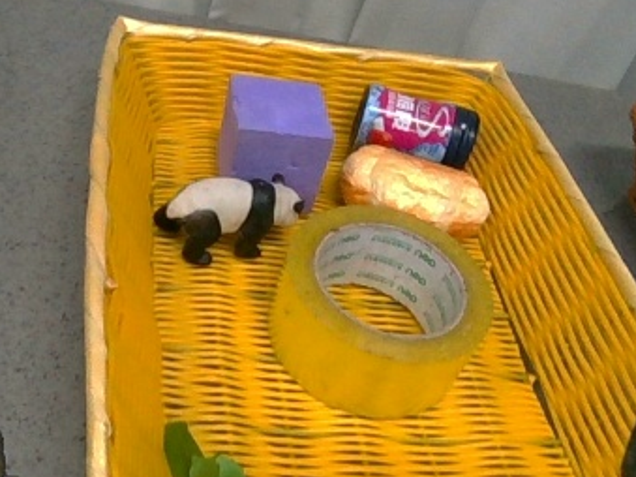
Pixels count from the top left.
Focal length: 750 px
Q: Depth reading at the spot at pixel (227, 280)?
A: Close to 431mm.
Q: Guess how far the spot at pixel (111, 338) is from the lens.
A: Its depth is about 308mm.
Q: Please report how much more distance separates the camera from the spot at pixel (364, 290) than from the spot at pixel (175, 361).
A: About 82mm.
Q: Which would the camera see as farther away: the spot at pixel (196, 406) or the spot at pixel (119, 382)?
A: It's the spot at pixel (196, 406).
